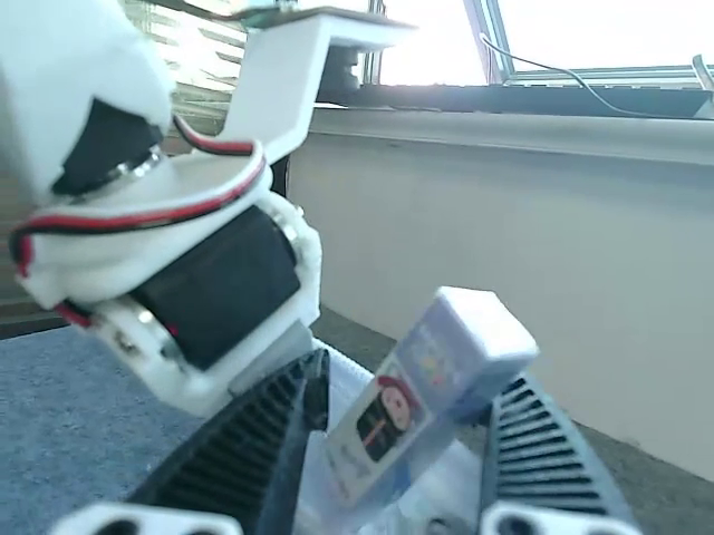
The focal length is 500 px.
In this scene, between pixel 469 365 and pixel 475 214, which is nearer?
pixel 469 365

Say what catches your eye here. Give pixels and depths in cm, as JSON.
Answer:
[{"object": "eraser", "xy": [430, 390], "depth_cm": 10.0}]

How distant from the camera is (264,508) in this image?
80mm

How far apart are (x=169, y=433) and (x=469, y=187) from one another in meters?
0.361

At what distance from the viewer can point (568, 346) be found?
472mm

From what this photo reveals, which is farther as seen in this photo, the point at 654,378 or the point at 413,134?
the point at 413,134

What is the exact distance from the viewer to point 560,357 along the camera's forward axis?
1.571 feet

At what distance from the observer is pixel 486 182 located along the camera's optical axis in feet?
1.685

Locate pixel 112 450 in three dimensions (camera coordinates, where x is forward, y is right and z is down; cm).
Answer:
(34.3, -17.6, 12.4)

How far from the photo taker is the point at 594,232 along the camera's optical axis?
444mm

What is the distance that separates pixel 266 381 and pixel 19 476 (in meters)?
0.297

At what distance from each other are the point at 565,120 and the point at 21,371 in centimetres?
51.5

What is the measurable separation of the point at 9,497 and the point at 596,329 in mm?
450

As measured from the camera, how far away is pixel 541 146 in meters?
0.468

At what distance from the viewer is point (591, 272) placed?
0.449m

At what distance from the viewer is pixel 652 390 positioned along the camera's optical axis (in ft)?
1.398

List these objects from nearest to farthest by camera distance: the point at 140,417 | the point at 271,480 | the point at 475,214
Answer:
the point at 271,480 < the point at 140,417 < the point at 475,214

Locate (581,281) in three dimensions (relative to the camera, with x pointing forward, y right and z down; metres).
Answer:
(0.456, 0.191, 0.012)
